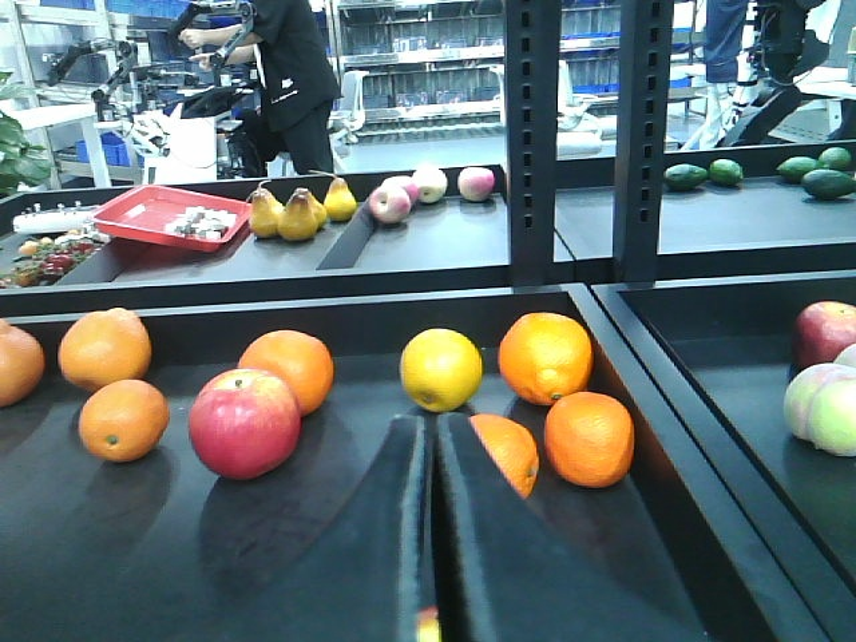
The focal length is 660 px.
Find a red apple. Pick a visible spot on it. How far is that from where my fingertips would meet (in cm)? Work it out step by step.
Where the fingertips would meet: pixel (422, 467), depth ≈ 12.0 cm
Red apple: pixel (476, 181), depth ≈ 143.4 cm
Ahead = object depth - fingertip depth = 143.4 - 12.0 = 131.4 cm
Right of the fingertips ≈ 11.8 cm
Down from the fingertips ≈ -29.2 cm
Total distance = √(ahead² + right² + down²) = √(131.4² + 11.8² + (-29.2)²) = 135.1 cm
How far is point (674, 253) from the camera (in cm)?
86.1
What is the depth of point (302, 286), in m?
0.894
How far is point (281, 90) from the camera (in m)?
3.133
